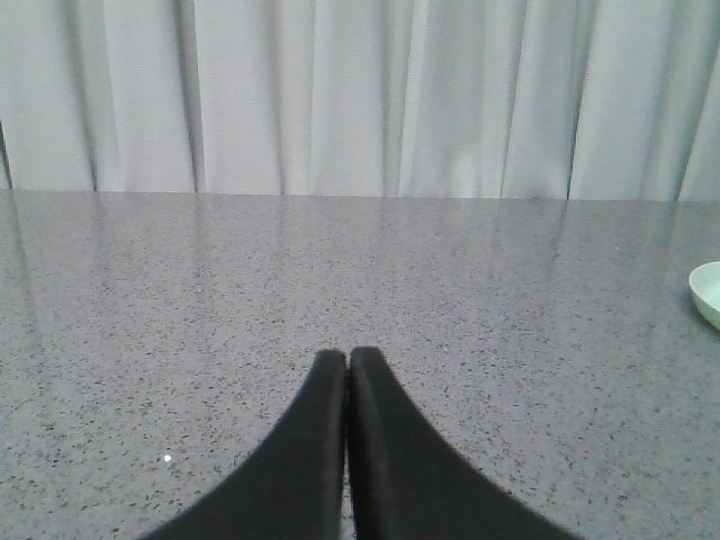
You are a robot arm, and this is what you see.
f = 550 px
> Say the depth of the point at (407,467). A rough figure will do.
7cm.
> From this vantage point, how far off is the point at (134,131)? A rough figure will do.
73cm.
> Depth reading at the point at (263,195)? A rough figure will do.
77cm.
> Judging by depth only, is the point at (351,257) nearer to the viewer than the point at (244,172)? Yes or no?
Yes.
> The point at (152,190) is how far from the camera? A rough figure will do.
76cm.
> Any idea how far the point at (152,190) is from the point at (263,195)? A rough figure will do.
15cm.
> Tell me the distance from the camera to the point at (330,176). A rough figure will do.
76cm.
